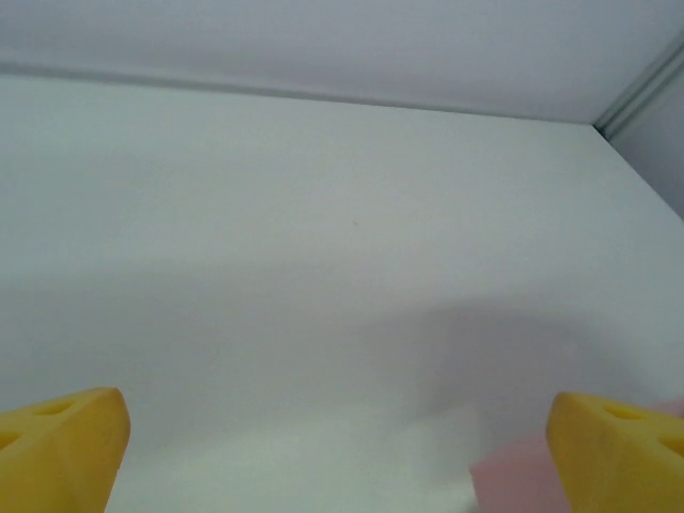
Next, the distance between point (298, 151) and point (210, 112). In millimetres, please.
I'd say 90mm.
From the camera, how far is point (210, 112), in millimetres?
Depth: 391mm.
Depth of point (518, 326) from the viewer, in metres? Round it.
0.35m from the camera.
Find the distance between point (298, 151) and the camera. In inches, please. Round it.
I'd say 16in.
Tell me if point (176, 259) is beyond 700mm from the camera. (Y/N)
N
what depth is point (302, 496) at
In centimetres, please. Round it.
I'd estimate 22cm.
